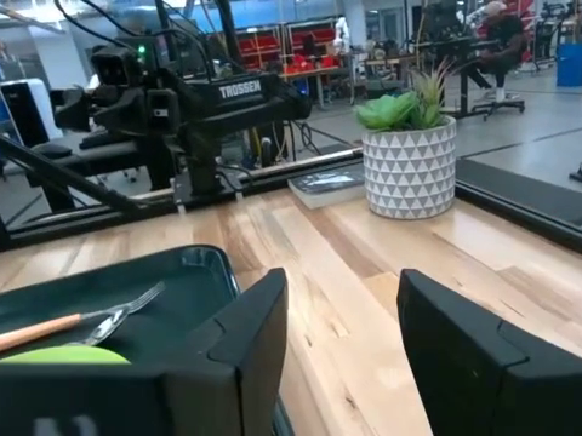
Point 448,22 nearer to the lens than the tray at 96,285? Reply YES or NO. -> NO.
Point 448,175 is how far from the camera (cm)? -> Around 54.6 cm.
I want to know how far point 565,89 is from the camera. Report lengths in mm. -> It's 4731 mm away.
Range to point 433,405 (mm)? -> It's roughly 81 mm from the lens.
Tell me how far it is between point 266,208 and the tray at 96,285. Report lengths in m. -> Around 0.291 m, point to point.
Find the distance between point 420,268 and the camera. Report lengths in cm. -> Maybe 43.9 cm.
